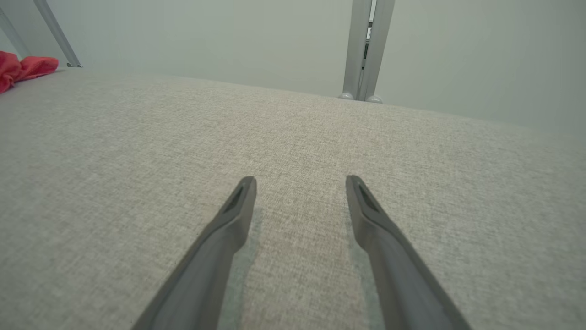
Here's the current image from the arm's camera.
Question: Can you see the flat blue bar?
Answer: no

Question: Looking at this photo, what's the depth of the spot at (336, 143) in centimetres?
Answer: 16.4

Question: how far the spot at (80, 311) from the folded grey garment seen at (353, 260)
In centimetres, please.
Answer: no folded grey garment visible

